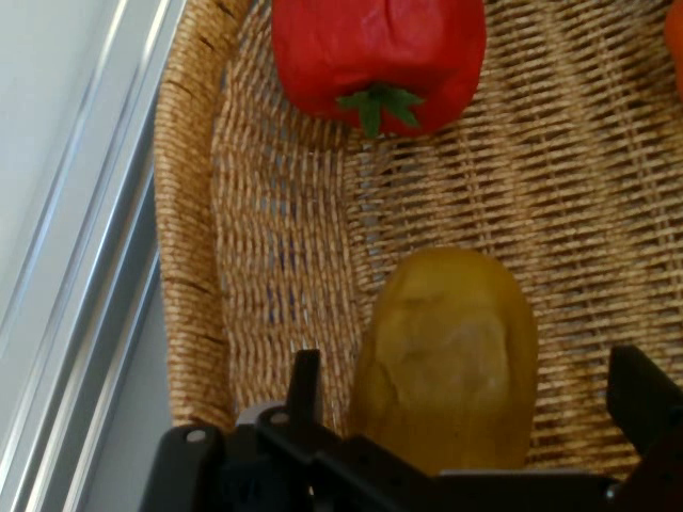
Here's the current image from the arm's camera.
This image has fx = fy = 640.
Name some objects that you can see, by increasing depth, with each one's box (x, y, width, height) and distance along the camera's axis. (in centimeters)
1. yellow-brown potato: [350, 247, 188, 228]; 18.0 cm
2. red bell pepper: [272, 0, 214, 137]; 20.8 cm
3. wicker basket: [155, 0, 528, 476]; 25.5 cm

